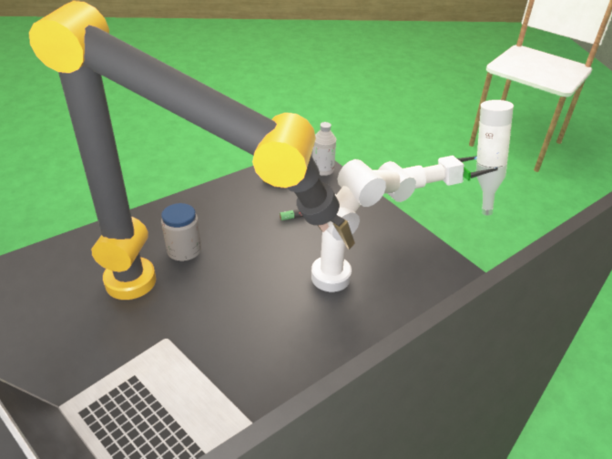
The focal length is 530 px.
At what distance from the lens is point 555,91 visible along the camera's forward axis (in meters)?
2.480

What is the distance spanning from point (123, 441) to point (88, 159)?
493 millimetres

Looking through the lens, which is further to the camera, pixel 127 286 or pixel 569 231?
pixel 127 286

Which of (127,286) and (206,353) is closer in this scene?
(206,353)

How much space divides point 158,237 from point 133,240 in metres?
0.222

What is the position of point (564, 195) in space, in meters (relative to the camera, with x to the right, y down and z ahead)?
(1.296, -0.171, 2.599)

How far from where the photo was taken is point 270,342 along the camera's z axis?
43.74 inches

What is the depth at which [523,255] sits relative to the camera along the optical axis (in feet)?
2.223

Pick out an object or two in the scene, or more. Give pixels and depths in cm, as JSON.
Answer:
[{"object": "jar", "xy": [181, 231], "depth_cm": 122.5}, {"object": "bottle", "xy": [324, 149], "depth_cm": 152.0}]

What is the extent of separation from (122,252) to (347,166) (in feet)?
1.604

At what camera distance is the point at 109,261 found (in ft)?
3.707

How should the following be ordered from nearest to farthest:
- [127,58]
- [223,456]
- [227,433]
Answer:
[223,456] → [127,58] → [227,433]

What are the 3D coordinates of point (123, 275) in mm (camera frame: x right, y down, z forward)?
(-388, 98, 1172)

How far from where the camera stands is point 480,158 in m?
1.323

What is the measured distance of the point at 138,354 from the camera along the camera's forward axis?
1.084 meters

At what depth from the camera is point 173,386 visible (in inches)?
40.02

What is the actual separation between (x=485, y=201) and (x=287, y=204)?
534 mm

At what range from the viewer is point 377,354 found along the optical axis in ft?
1.822
